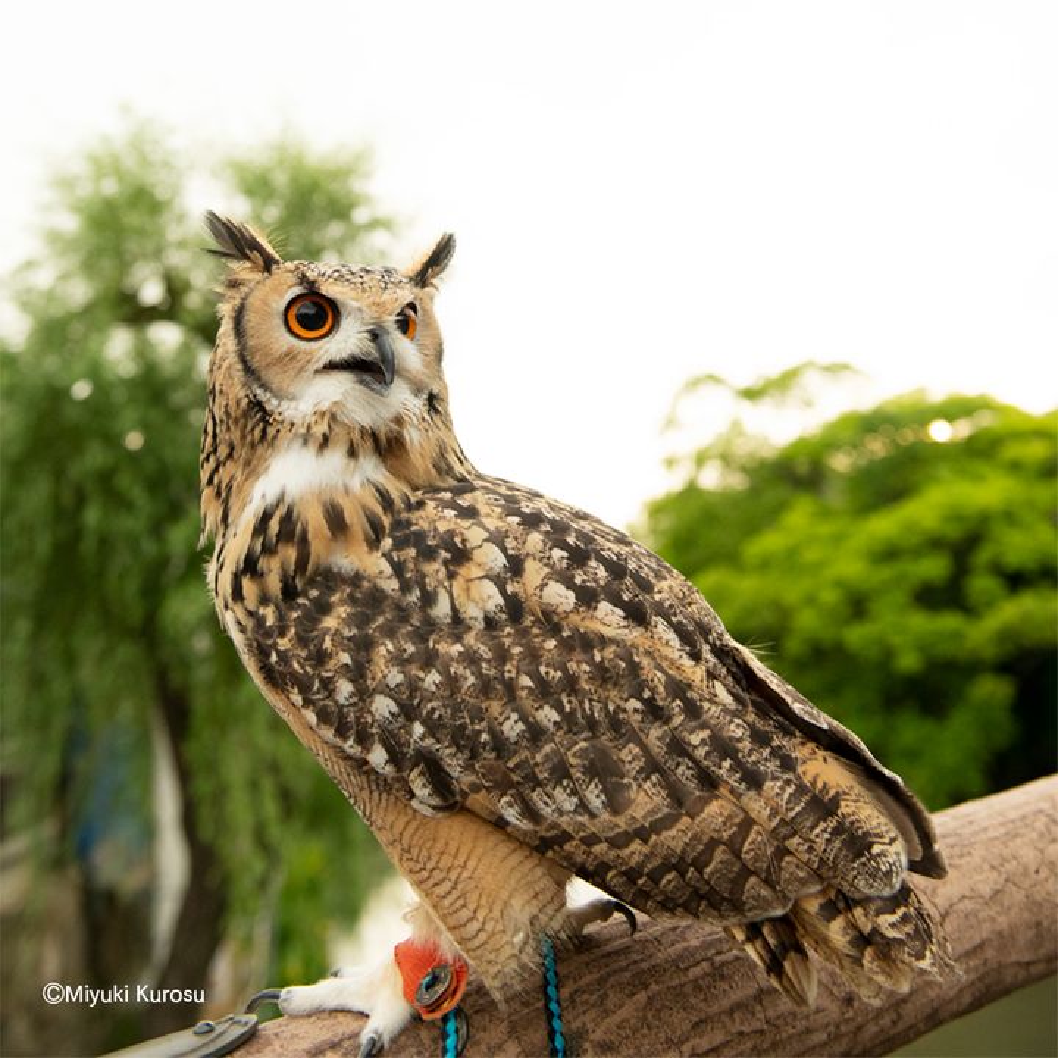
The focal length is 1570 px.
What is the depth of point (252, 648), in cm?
81.4
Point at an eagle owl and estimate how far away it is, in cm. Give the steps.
Position in the image: (513, 673)
Edge pixels: (207, 221), (872, 997)
Apparent size = √((872 − 207)² + (997 − 221)²) = 1022 px
Physical size ≈ 52.0 cm
Distance = focal length × physical size / apparent size = 1570 × 52.0 / 1022 = 79.9 cm
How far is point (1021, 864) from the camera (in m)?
1.052
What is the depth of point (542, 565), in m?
0.816
